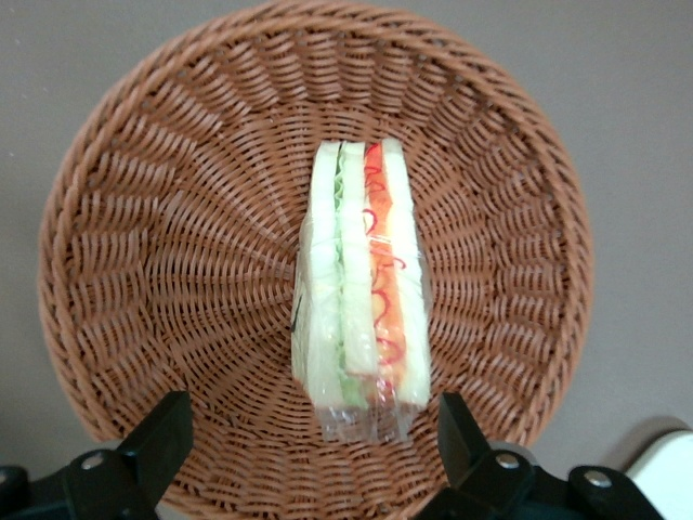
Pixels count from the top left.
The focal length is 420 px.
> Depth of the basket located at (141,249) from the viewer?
25.3cm
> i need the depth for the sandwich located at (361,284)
17.7cm
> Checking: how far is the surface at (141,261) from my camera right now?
25.5cm
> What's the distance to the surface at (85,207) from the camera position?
21.4cm
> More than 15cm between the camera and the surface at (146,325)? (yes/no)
Yes
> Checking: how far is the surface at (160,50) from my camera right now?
20.4cm
